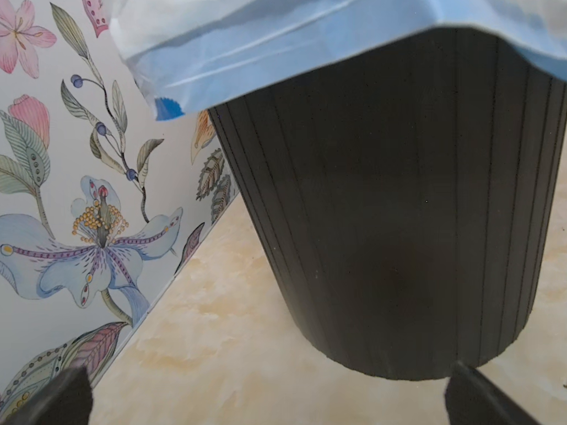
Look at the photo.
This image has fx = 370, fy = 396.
lateral correction for the black bin near (x=393, y=223) - 5.5 cm right
the black bin near (x=393, y=223) observed depth - 16.7 cm
